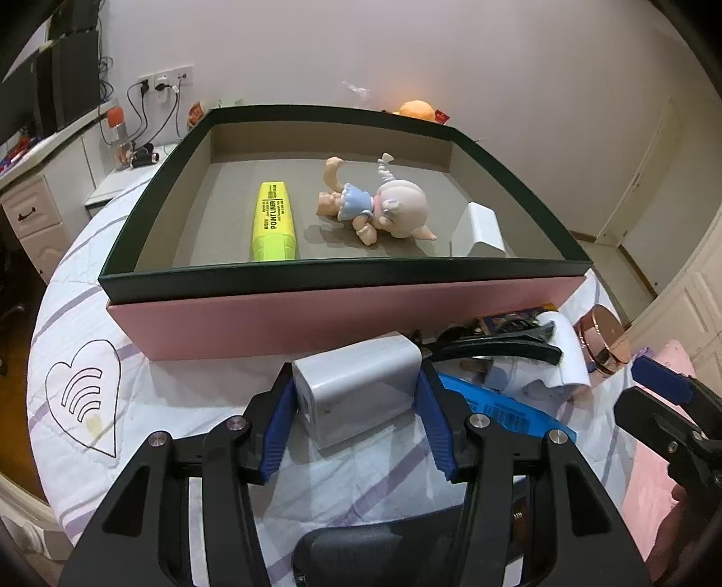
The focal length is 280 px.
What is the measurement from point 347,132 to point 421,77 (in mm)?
1024

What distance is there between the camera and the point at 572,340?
110 millimetres

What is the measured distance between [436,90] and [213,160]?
1166mm

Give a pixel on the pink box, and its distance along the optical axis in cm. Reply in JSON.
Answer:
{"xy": [343, 316], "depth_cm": 11.7}

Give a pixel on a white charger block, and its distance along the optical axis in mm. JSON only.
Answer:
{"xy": [361, 398], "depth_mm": 98}

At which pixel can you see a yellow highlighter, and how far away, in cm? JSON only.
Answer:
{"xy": [273, 221], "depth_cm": 16.4}

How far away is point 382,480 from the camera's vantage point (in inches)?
3.96

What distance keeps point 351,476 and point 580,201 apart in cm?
259.5

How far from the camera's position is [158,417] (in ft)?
0.312

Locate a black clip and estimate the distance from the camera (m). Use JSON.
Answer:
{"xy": [497, 348], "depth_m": 0.116}

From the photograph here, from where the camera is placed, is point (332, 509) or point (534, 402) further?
point (534, 402)

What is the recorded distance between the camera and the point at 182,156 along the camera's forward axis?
154 mm

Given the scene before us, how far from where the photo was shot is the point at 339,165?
0.166 meters

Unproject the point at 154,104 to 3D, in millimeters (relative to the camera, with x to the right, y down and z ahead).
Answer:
(-803, -772, 685)

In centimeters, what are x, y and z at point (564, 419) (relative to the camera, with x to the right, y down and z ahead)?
(13.3, 7.7, 12.6)

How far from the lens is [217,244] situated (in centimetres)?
16.6

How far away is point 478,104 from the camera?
3.303 ft

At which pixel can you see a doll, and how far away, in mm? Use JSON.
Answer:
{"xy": [379, 208], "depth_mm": 172}

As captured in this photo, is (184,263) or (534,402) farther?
(184,263)

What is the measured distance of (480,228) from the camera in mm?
160

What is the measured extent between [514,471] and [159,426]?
0.460 ft
